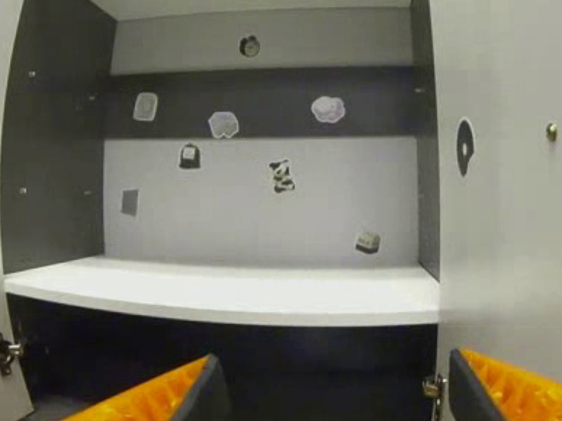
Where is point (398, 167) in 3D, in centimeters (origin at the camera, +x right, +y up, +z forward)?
(18.0, 7.2, 69.1)

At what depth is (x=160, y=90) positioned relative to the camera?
731 mm

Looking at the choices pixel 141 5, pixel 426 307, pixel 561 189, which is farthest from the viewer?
pixel 141 5

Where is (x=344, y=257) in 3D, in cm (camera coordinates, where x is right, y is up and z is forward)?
(9.8, -8.5, 71.4)

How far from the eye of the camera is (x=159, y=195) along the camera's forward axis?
744 mm

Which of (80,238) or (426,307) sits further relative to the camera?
(80,238)

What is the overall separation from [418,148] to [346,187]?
0.130m

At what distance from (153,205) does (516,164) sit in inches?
24.60

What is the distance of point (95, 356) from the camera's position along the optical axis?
2.229 ft

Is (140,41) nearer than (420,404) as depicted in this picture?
No

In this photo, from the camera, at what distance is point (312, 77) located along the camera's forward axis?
2.291ft

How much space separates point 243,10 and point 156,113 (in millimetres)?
243

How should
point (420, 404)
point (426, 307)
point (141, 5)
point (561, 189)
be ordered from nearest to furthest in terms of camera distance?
point (561, 189) < point (426, 307) < point (420, 404) < point (141, 5)

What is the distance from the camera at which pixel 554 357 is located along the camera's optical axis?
0.171 metres

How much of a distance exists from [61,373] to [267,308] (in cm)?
36.8

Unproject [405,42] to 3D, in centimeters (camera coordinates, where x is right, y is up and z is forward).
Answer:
(19.8, 30.0, 67.2)

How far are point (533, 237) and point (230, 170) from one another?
57.2 cm

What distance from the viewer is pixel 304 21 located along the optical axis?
2.273ft

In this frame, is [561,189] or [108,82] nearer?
[561,189]

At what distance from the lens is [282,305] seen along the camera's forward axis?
453 mm

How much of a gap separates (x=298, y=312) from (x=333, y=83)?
0.434 metres

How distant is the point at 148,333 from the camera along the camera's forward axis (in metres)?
0.732

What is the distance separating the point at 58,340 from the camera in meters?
0.578
